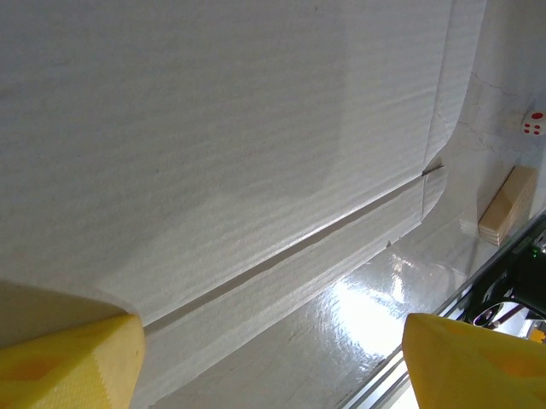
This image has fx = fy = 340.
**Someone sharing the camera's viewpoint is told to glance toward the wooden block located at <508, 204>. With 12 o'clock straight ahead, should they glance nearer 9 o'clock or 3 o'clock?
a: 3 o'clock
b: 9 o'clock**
a: 3 o'clock

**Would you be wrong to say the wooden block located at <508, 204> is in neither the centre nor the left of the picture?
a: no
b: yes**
a: no

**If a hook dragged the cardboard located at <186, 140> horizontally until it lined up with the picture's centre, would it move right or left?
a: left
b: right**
b: right

